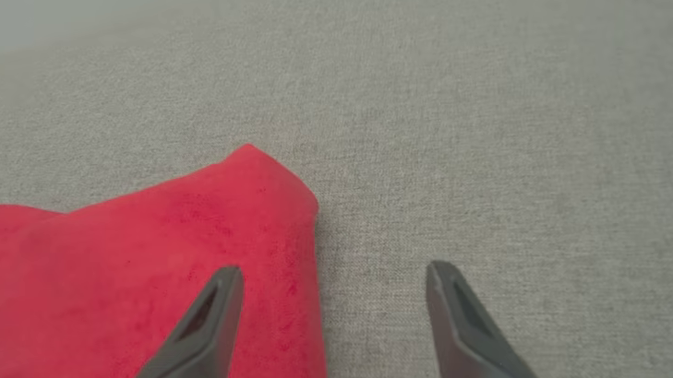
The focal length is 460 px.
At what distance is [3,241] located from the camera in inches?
7.45

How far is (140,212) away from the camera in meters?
0.157

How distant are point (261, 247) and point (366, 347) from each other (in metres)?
0.045

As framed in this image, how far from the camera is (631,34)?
20.5 centimetres

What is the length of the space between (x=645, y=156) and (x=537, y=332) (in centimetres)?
7.8

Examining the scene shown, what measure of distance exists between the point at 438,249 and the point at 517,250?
0.082 ft

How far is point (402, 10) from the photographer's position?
27.2 centimetres

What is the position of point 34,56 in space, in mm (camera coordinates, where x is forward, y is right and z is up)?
(417, -279, 122)

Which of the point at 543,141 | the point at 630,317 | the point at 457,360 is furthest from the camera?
the point at 543,141

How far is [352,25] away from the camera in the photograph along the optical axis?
0.277 meters

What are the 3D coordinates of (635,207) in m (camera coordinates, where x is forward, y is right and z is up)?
(0.149, 0.097, -0.006)

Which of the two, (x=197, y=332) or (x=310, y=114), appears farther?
(x=310, y=114)

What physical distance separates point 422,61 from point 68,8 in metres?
0.763

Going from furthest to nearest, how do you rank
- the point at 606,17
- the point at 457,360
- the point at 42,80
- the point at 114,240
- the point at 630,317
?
1. the point at 42,80
2. the point at 606,17
3. the point at 114,240
4. the point at 630,317
5. the point at 457,360

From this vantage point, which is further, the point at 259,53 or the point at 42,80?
the point at 42,80

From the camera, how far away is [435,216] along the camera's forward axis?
167mm

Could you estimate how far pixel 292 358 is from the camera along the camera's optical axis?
0.121 m

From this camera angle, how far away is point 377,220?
0.172m

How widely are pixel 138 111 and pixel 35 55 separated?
8.70 inches

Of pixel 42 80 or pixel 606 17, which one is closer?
pixel 606 17

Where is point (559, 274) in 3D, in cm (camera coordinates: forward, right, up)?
(14.1, 6.9, -2.6)

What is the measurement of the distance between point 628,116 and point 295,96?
0.488 ft

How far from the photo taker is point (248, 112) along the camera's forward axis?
242mm
